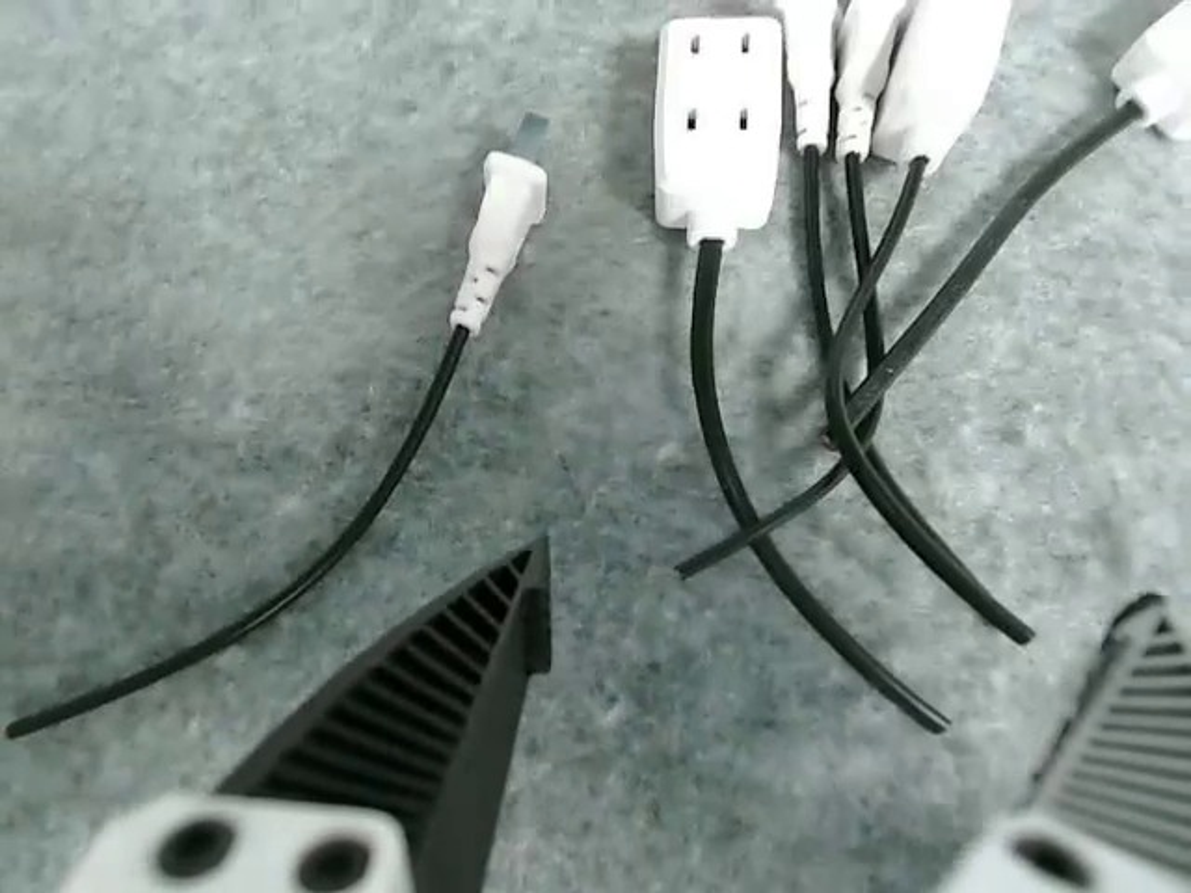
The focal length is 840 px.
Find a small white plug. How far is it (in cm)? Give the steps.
Position in the image: (514, 181)
Opposite edges: (485, 319), (531, 114)
Apparent span = sqrt((531 - 485)^2 + (319 - 114)^2) = 210 px
Actual span ≈ 5.0 cm
Depth = focal length * actual span / apparent span = 840 * 5.0 / 210 = 20.0 cm
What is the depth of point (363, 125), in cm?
21.2
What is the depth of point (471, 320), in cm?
18.7
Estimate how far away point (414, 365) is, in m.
0.194
